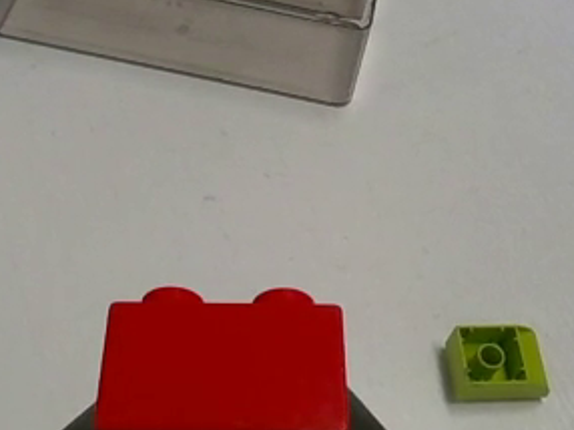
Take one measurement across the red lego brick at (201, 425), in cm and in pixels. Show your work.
Real size ≈ 3.2 cm
Edge pixels: (97, 425), (348, 425)
Size in the image = 348 - 97 = 251 px
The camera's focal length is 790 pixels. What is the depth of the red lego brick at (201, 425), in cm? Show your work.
Distance from the camera = focal length * real size / size in the image = 790 * 3.2 / 251 = 10.1 cm
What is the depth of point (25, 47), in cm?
48.1
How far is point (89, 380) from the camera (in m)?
0.378
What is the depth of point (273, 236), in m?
0.429
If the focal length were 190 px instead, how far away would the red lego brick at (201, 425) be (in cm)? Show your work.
Distance from the camera = focal length * real size / size in the image = 190 * 3.2 / 251 = 2.4 cm
